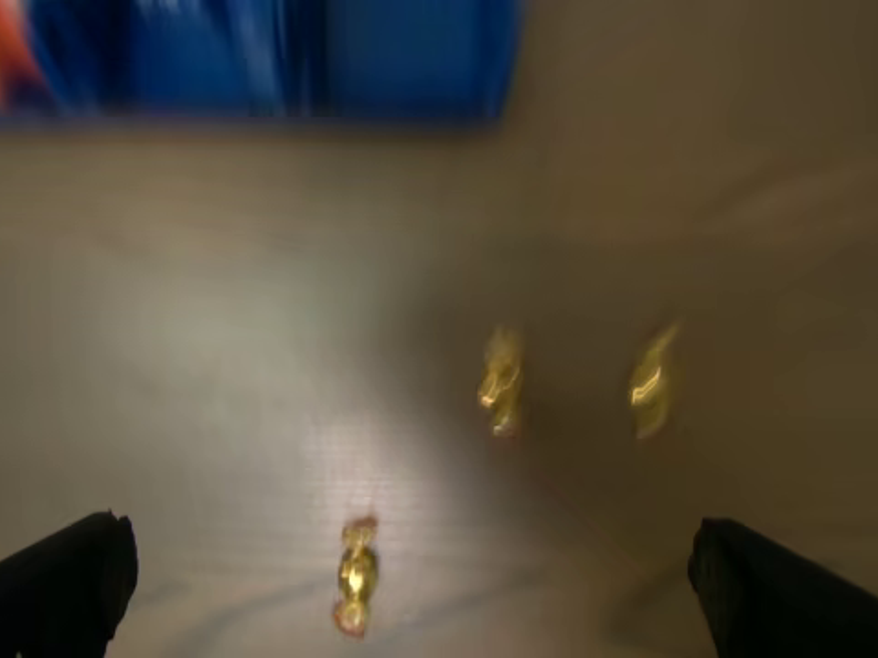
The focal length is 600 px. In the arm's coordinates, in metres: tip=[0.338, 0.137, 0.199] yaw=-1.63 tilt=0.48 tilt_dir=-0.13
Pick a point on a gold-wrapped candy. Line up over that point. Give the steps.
Gold-wrapped candy: at (652, 381)
Spot straight below the gripper: (408, 386)
Error right in the image ~ 0.129 m
Error up in the image ~ 0.006 m
Image right, in the arm's axes = (cos(yaw), sin(yaw)) = (cos(-1.63), sin(-1.63)) = (-0.059, -0.998)
Image up, in the arm's axes = (-sin(yaw), cos(yaw)) = (0.998, -0.059)
Move = error right * image right + error up * image up = 0.129 * (-0.059, -0.998) + 0.006 * (0.998, -0.059) = (-0.002, -0.129) m
Goal = tip + move = (0.338, 0.137) + (-0.002, -0.129) = (0.336, 0.008) m
Length of the move = sqrt((-0.002)**2 + (-0.129)**2) = 0.129 m
Already lined up (within 0.02 m)? 0.129 >= 0.02, so no
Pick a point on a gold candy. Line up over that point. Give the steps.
Gold candy: at (505, 348)
Spot straight below the gripper: (408, 386)
Error right in the image ~ 0.051 m
Error up in the image ~ 0.021 m
Image right, in the arm's axes = (cos(yaw), sin(yaw)) = (cos(-1.63), sin(-1.63)) = (-0.059, -0.998)
Image up, in the arm's axes = (-sin(yaw), cos(yaw)) = (0.998, -0.059)
Move = error right * image right + error up * image up = 0.051 * (-0.059, -0.998) + 0.021 * (0.998, -0.059) = (0.018, -0.052) m
Goal = tip + move = (0.338, 0.137) + (0.018, -0.052) = (0.356, 0.085) m
Length of the move = sqrt(0.018**2 + (-0.052)**2) = 0.055 m
Already lined up (within 0.02 m)? 0.055 >= 0.02, so no
